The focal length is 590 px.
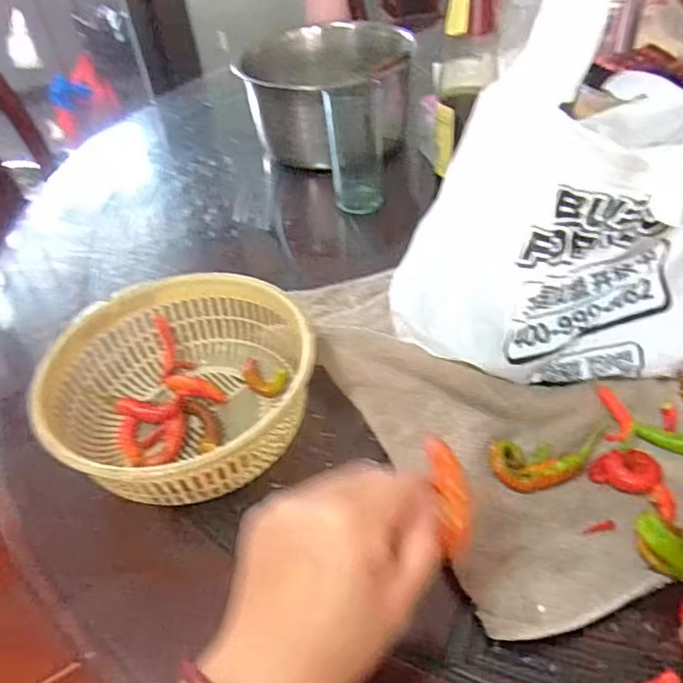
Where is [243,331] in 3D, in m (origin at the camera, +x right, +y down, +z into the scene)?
(-0.087, -0.009, 0.521)

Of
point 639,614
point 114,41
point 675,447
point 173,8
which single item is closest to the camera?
point 639,614

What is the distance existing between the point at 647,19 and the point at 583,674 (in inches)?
32.66

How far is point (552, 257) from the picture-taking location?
0.391m

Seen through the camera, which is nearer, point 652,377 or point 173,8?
point 652,377

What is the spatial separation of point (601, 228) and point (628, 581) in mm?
221

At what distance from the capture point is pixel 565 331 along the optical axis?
0.413 m

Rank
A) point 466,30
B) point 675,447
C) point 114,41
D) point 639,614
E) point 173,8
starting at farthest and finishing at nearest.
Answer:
point 114,41
point 173,8
point 466,30
point 675,447
point 639,614

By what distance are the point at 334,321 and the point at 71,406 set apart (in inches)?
8.84

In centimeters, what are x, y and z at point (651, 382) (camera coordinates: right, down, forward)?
(23.0, 3.0, 43.6)

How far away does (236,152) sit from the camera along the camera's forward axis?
0.831 meters

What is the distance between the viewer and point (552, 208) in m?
0.375

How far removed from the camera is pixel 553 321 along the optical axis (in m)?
0.418

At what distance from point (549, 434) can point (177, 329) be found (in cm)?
31.2

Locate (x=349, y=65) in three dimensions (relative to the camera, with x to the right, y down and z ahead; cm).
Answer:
(1.0, -37.4, 79.9)

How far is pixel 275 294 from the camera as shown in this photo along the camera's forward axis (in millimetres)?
460

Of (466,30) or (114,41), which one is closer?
(466,30)

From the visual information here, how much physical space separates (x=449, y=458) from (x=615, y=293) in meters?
0.223

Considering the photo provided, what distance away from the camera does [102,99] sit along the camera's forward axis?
7.232 ft

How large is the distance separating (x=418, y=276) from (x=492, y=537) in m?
0.196

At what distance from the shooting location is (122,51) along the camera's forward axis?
7.091ft

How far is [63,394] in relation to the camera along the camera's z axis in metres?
0.442

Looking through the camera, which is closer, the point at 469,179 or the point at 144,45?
the point at 469,179
